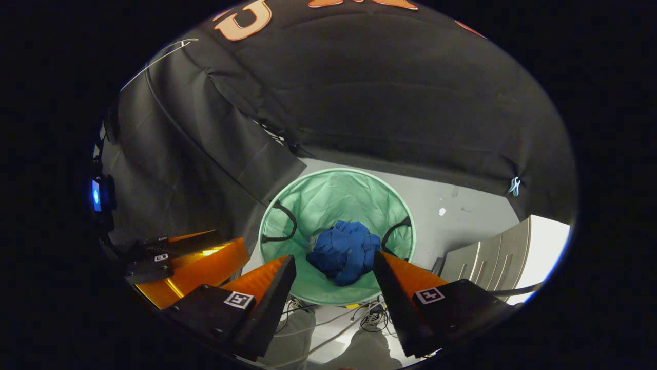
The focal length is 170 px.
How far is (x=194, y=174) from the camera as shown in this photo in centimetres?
67.5

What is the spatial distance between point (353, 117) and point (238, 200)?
2.833ft

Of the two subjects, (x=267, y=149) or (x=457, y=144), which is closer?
(x=457, y=144)

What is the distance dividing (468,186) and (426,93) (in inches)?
29.56

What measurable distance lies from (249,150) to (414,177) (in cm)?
109.3

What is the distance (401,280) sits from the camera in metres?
0.096

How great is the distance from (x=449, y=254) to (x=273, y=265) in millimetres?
959

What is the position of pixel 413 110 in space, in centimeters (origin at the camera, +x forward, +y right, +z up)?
(57.6, 36.7, 39.1)

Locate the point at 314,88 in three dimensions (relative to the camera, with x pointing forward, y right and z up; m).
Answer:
(0.630, -0.072, 0.529)

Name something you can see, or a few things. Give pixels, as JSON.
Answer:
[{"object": "green laundry hamper", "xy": [303, 205]}, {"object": "blue clothes", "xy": [345, 252]}]

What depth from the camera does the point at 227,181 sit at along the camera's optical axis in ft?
2.645

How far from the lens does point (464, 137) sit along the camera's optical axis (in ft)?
1.814

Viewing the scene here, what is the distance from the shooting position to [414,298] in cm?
6.8

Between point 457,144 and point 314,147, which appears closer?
point 457,144

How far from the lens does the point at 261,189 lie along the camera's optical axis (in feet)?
3.479

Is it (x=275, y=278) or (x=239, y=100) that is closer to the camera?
(x=275, y=278)

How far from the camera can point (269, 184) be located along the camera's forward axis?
1.097m

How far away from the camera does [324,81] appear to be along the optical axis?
0.581 m
